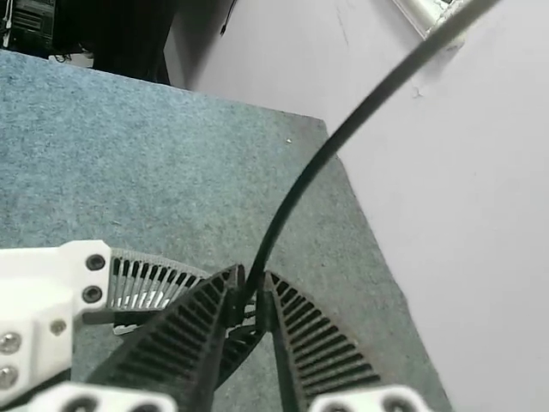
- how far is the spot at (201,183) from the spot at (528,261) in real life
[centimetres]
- Roughly 41.1 cm.
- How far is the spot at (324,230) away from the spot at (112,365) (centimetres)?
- My estimate is 51.7 cm.
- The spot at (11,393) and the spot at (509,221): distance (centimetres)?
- roughly 49.9 cm
